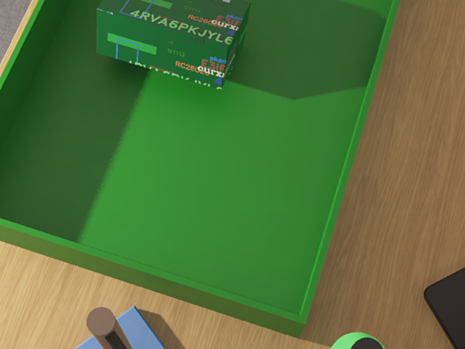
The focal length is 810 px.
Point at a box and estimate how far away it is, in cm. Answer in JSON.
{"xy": [175, 35], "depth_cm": 90.2}
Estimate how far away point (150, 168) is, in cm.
93.5
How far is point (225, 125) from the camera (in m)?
0.958
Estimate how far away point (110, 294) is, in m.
0.881
